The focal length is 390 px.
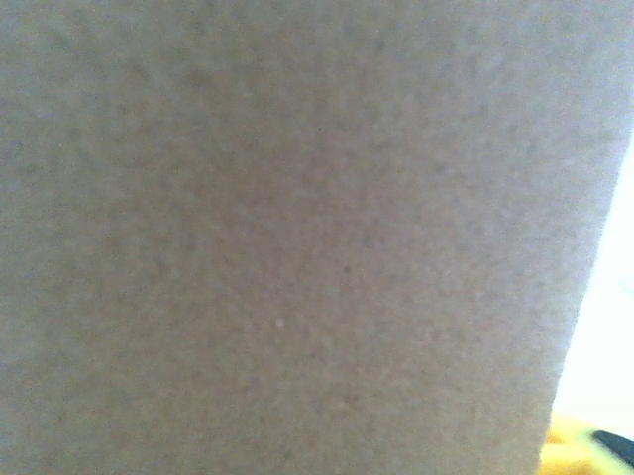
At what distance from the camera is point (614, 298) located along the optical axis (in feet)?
0.426

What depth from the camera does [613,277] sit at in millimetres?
128

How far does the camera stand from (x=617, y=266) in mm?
126

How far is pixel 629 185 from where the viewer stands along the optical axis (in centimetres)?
11.0

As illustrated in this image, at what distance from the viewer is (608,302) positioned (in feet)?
0.433
